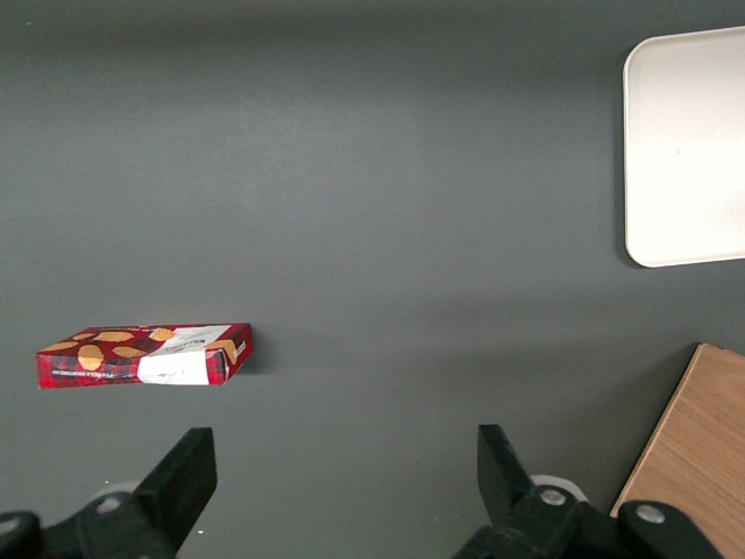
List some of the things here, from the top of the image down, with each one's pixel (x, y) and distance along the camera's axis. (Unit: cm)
1. white plastic tray: [685, 94]; 52.9 cm
2. red cookie box: [199, 354]; 46.6 cm
3. brown wooden board: [693, 460]; 52.4 cm

